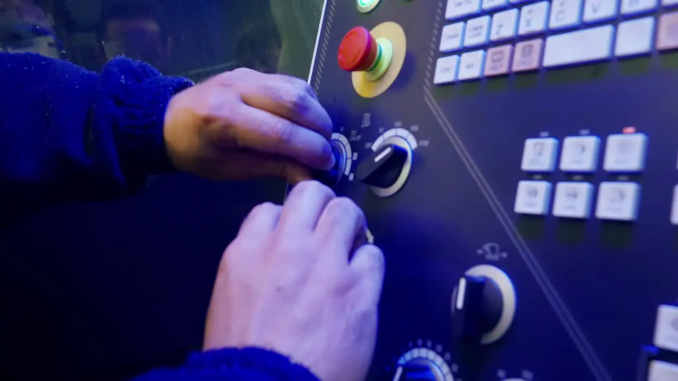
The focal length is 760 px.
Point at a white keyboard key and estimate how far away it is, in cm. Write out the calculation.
Position in the image: (579, 47)
Opposite edges: (544, 55), (614, 38)
Size in pixels = sqrt((614 - 544)**2 + (55 - 38)**2) = 72 px
Real size ~ 4.0 cm
Distance = focal length * real size / size in pixels = 760 * 4.0 / 72 = 42.2 cm
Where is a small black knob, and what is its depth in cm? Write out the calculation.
Position in the image: (475, 308)
Opposite edges: (467, 342), (483, 277)
Size in pixels = sqrt((483 - 467)**2 + (342 - 277)**2) = 67 px
Real size ~ 3.6 cm
Distance = focal length * real size / size in pixels = 760 * 3.6 / 67 = 40.8 cm
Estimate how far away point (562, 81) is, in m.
0.428
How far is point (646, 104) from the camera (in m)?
0.393
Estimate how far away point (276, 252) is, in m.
0.431
